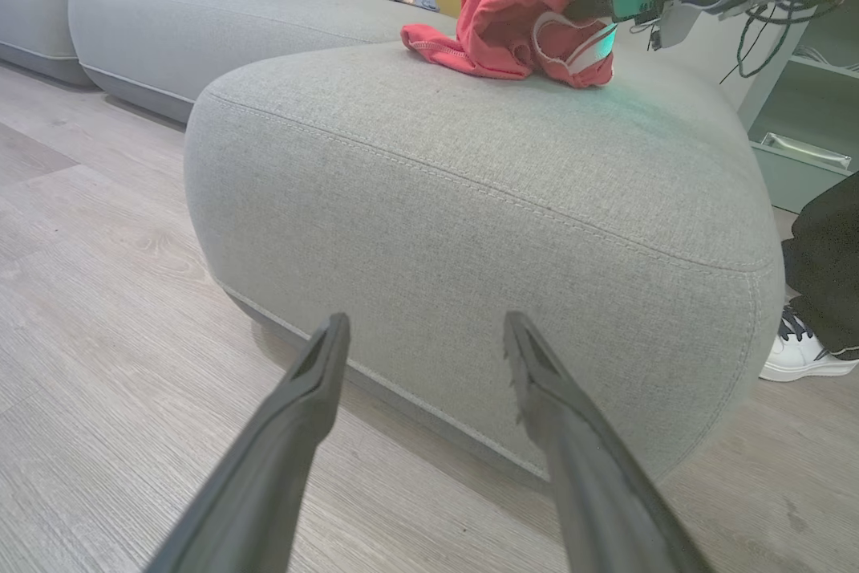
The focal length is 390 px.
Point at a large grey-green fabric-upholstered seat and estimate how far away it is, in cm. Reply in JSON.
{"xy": [424, 197], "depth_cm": 27.8}
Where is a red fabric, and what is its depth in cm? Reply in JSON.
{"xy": [488, 53], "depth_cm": 36.0}
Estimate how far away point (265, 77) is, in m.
0.357
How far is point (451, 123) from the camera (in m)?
0.295
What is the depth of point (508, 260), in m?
0.263
